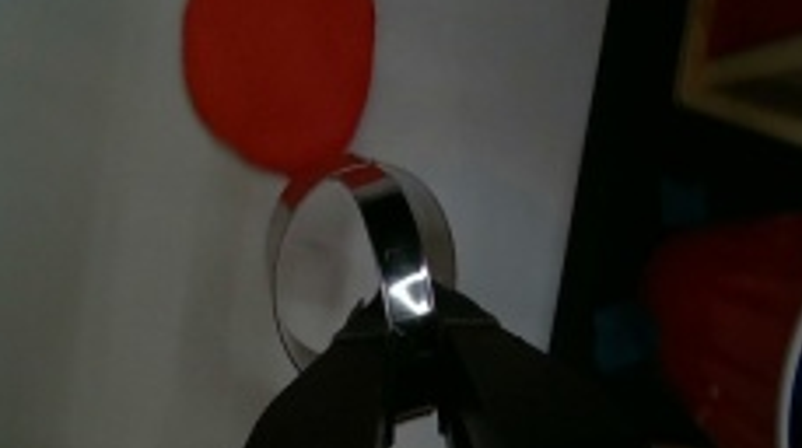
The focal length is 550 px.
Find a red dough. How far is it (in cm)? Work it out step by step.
Pixel: (281, 12)
Edges: (183, 26), (374, 53)
Apparent size = √((374 - 183)² + (53 - 26)²) = 193 px
Real size ≈ 8.0 cm
Depth = focal length × real size / apparent size = 550 × 8.0 / 193 = 22.8 cm
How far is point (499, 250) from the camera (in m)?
0.259
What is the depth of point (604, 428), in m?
0.077
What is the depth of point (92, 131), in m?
0.229
